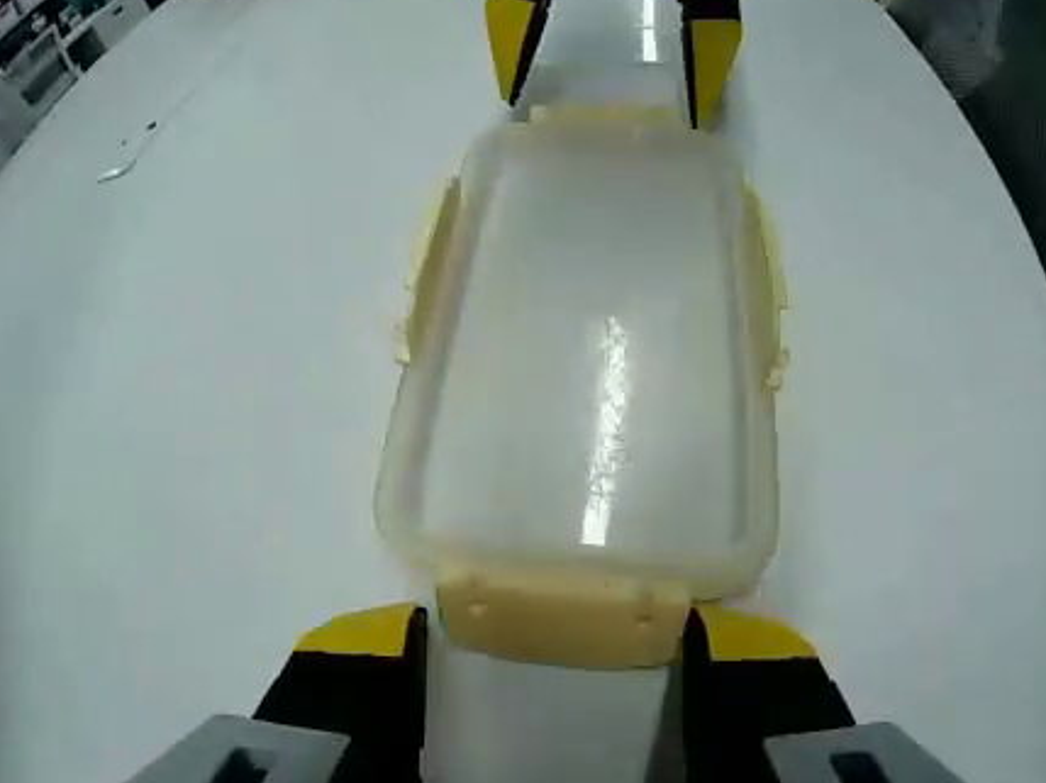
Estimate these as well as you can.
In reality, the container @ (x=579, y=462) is 11 cm wide.
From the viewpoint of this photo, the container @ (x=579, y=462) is 14 cm away.
